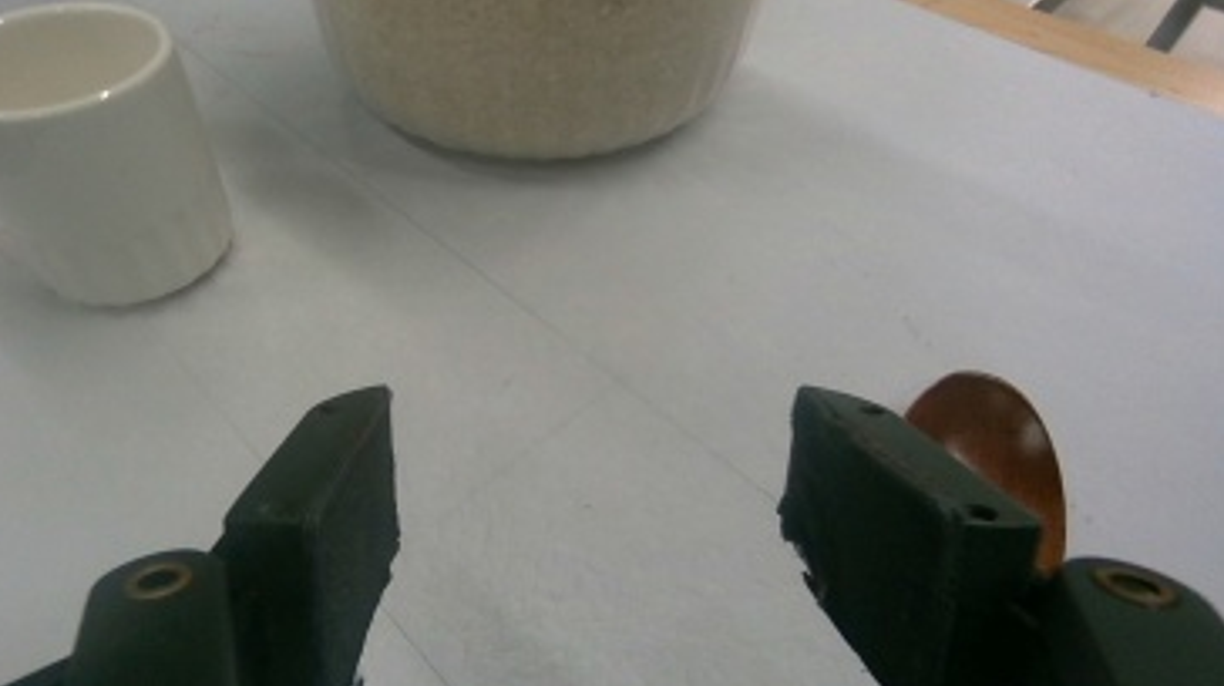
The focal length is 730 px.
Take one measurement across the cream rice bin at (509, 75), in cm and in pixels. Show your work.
Physical size ≈ 13.6 cm
Edges: (351, 77), (724, 77)
Size in the image = 724 - 351 = 373 px
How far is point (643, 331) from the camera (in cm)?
22.7
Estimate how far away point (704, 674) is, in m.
0.163
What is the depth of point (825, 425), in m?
0.092
